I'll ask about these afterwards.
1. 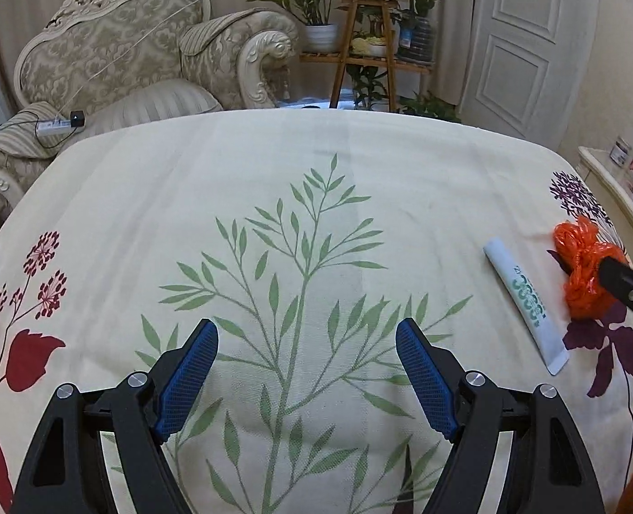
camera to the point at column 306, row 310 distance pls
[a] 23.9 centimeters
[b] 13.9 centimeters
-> b
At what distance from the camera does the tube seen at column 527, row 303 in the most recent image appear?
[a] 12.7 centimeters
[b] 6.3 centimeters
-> a
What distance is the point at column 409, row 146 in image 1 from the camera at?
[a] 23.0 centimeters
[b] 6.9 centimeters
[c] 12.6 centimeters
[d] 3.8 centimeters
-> a
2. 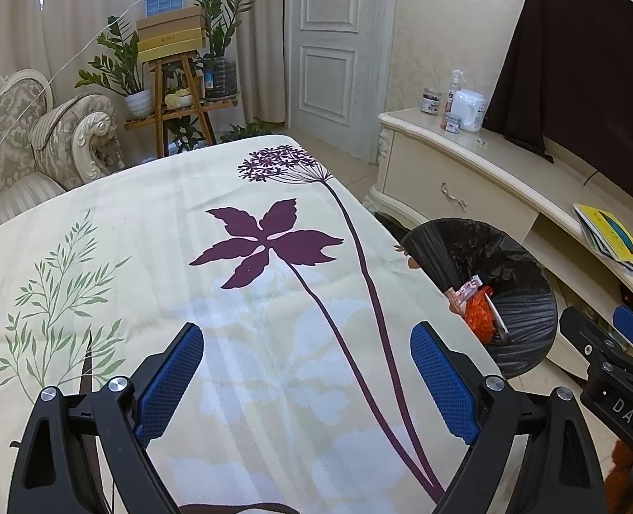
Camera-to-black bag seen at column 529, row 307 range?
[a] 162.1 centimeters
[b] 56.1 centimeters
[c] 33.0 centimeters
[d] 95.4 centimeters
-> c
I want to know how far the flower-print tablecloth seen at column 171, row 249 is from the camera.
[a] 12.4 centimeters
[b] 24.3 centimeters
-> b
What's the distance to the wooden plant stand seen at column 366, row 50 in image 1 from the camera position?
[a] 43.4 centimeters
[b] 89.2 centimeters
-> b
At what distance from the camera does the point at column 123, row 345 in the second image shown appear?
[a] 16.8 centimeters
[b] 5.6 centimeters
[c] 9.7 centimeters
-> a
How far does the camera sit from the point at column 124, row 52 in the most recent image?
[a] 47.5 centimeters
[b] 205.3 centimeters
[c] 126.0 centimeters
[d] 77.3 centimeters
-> d
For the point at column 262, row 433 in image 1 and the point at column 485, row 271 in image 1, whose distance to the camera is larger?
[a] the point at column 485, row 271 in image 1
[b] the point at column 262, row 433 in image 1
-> a
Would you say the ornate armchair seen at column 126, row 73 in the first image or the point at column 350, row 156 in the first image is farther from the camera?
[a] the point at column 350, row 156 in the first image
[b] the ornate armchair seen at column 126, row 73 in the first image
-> b
